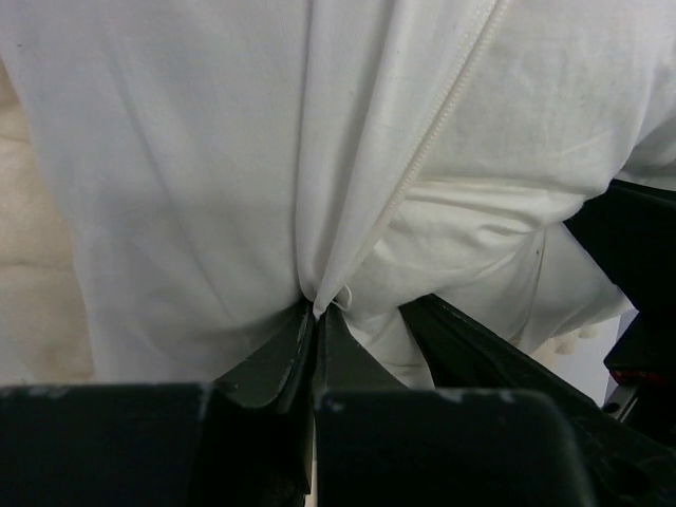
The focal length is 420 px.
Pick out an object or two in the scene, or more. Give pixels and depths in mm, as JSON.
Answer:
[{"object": "white cover", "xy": [317, 301], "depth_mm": 120}]

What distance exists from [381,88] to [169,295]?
7.9 cm

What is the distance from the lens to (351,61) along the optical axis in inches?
3.72

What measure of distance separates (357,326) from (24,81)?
112 millimetres

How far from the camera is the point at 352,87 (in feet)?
0.317

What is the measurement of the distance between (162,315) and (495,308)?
0.122 meters

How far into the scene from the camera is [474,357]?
0.410 feet

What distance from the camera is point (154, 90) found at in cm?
9.8

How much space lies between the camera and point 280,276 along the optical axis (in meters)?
0.119

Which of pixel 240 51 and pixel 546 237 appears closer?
pixel 240 51

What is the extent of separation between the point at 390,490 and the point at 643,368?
175mm

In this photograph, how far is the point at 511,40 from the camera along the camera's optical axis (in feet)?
0.322

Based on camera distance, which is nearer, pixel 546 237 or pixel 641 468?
pixel 641 468

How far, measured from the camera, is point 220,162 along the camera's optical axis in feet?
0.338

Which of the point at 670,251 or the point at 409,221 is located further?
the point at 670,251

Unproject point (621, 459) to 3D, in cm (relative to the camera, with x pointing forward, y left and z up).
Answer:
(9.4, -6.5, -4.6)

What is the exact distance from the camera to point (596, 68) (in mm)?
106

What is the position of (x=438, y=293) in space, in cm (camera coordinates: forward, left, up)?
(14.1, -3.5, -1.2)
